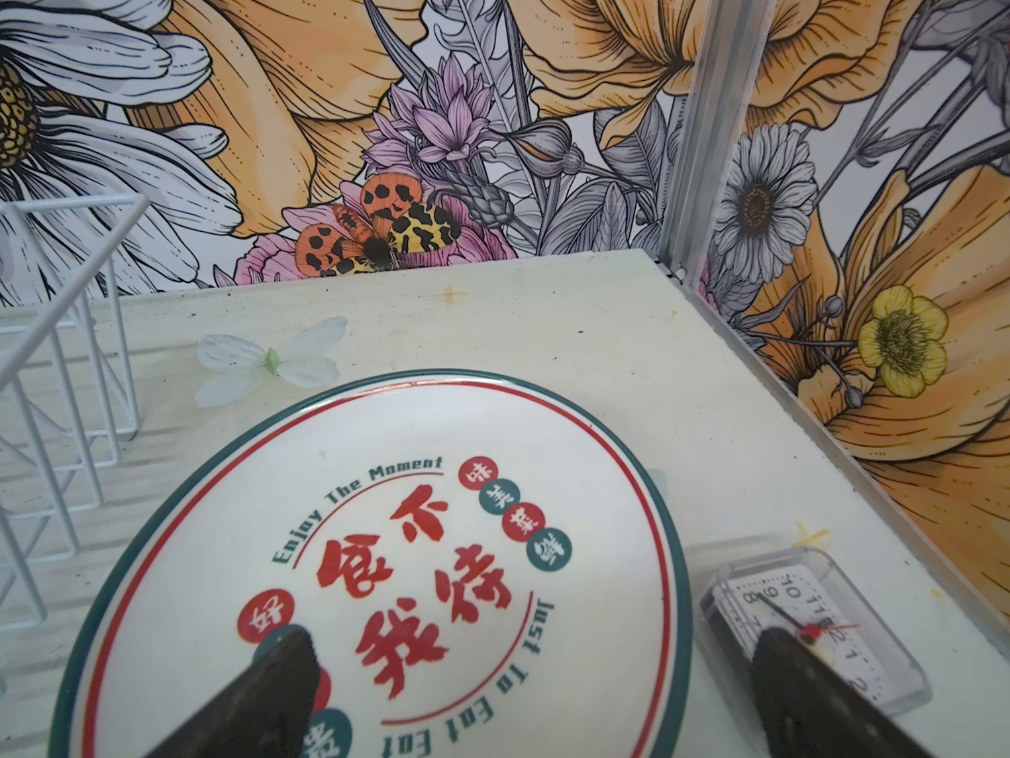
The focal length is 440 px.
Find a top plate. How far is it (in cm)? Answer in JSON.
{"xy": [435, 518], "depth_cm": 19.2}
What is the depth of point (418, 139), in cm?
37.9
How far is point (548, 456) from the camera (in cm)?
20.9
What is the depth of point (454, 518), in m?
0.192
